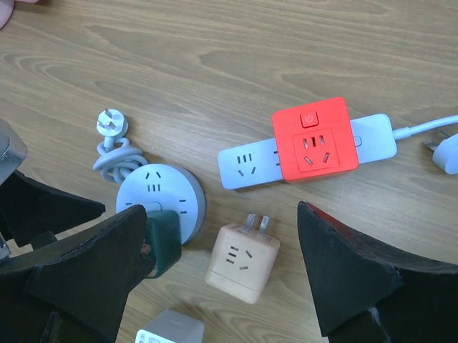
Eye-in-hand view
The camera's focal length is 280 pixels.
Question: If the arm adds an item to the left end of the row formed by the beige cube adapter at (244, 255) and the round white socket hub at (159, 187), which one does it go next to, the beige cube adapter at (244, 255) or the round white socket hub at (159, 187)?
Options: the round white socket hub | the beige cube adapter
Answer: the round white socket hub

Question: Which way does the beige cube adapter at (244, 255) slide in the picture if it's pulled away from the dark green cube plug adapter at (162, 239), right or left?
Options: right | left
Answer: right

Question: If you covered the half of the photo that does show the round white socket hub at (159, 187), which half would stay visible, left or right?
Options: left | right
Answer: right

